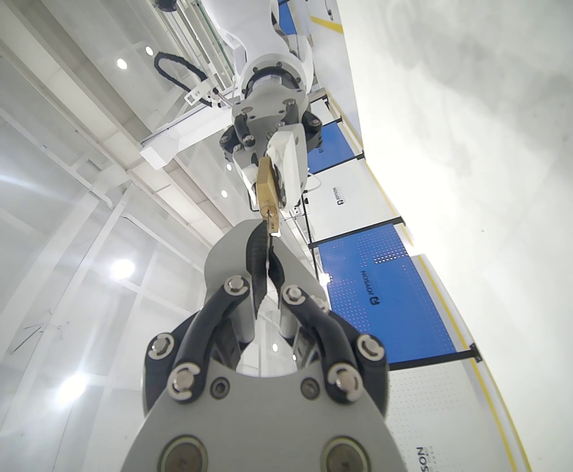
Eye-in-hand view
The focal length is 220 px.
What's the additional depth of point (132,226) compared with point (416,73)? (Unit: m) 2.63 m
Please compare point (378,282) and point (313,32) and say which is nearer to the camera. point (378,282)
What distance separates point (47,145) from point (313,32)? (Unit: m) 4.53 m
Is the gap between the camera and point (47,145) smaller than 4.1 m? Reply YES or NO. YES
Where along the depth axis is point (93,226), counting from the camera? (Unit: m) 2.46 m
